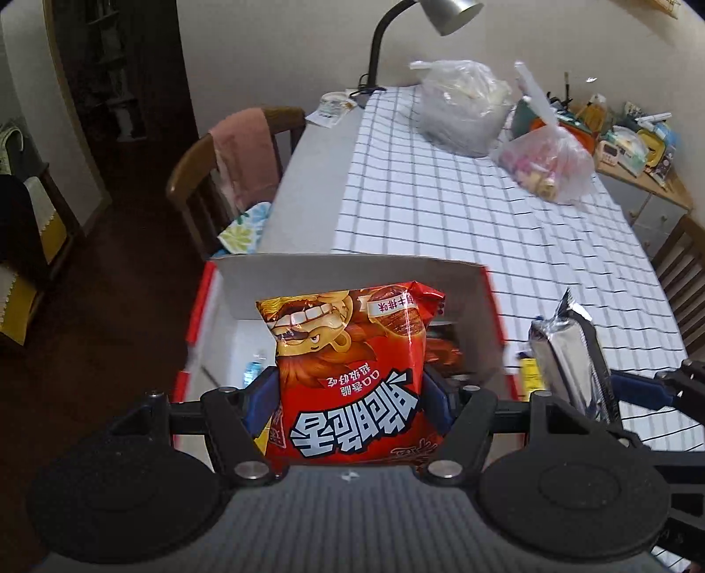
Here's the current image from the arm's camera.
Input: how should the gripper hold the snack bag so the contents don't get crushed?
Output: light squeeze, move it slowly
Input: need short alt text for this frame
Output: A two-fingered gripper holds a red snack bag over an open box beside a table with a checked cloth.
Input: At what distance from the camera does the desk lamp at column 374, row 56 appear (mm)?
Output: 695
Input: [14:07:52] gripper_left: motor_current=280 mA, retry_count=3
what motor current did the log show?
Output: 280 mA
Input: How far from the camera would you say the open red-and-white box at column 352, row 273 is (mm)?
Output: 330
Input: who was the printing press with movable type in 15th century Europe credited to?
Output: It's credited to Johannes Gutenberg.
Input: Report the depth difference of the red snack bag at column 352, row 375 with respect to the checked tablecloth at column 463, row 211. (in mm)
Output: -394
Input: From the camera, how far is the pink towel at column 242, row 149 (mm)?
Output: 691
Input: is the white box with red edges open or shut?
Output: It's open at the top.
